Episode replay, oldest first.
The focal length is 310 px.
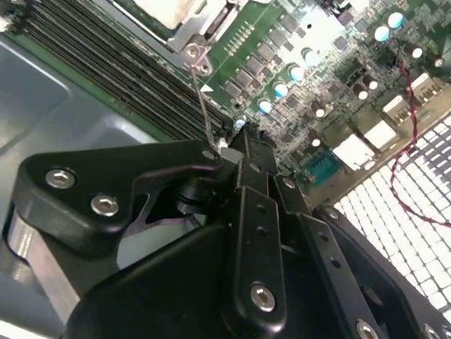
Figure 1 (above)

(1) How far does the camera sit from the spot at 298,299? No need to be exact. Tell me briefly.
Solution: Maybe 74 millimeters.
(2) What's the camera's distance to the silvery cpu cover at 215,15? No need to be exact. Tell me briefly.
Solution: Close to 174 millimeters.
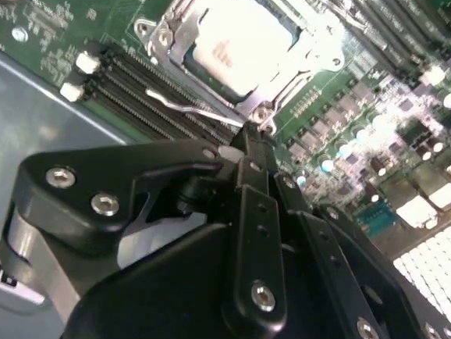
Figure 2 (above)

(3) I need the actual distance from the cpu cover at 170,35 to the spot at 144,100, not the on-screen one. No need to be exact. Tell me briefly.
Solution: Roughly 44 millimeters in a straight line.
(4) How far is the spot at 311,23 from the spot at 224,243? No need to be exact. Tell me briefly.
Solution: Approximately 133 millimeters.
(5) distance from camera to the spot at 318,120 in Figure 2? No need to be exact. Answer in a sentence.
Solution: I'd estimate 186 millimeters.
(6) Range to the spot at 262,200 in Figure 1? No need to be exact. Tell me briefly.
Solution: 96 millimeters from the camera.
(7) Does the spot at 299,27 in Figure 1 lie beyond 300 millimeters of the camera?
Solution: Nope.
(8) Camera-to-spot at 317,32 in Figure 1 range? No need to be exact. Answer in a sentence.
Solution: The spot at 317,32 in Figure 1 sits about 181 millimeters away.
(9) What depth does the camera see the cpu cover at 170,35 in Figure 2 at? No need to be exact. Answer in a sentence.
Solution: That's 163 millimeters.
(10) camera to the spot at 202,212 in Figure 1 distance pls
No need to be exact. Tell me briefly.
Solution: About 111 millimeters.
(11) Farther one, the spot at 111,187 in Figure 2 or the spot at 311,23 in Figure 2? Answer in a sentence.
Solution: The spot at 311,23 in Figure 2 is further away.
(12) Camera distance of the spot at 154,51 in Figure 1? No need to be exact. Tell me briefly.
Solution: 190 millimeters.
